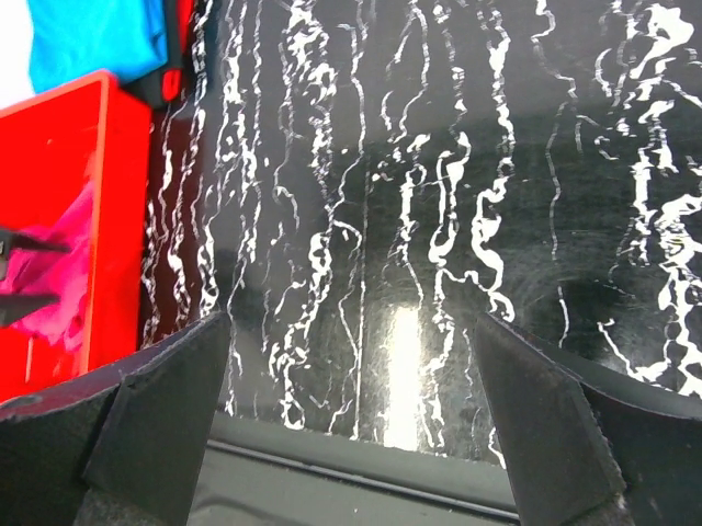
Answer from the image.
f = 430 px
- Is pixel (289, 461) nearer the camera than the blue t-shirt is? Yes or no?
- yes
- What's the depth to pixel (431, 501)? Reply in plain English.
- It's roughly 14.7 inches from the lens.
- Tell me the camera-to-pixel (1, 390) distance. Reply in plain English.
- Around 25.2 inches.
